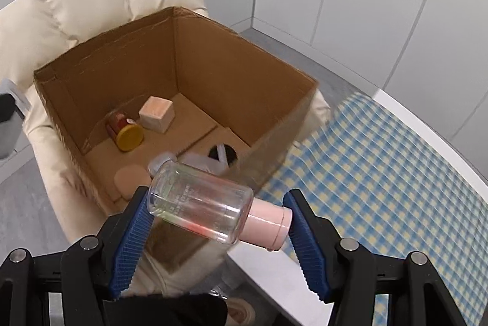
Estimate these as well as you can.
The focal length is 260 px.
The span of the small pale cube from edge to edge is 0.07 m.
As the crow flies, the cardboard box located at x=223, y=82 to the pink cap located at x=267, y=224 is 0.37 m.
